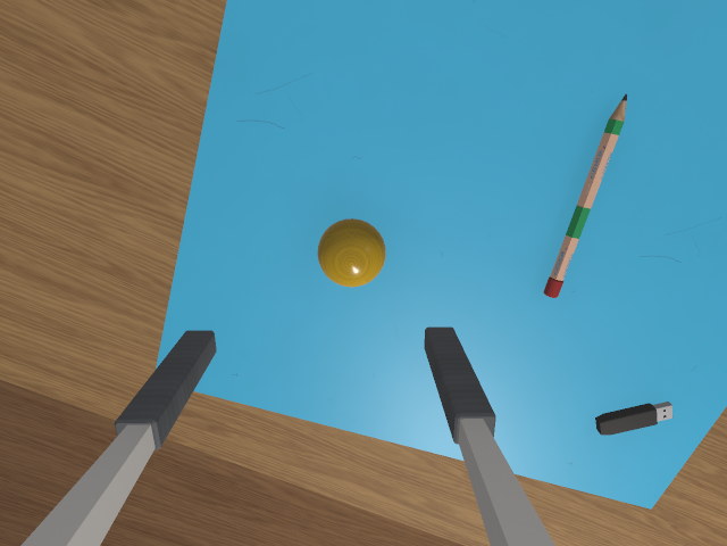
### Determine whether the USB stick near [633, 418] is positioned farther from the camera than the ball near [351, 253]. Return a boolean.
true

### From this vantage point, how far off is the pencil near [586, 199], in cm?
26.2 cm

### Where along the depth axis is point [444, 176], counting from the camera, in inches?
10.4 in

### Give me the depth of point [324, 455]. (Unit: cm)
33.9 cm

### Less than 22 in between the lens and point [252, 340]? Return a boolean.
true

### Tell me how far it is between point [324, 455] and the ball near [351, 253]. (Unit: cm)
18.0 cm

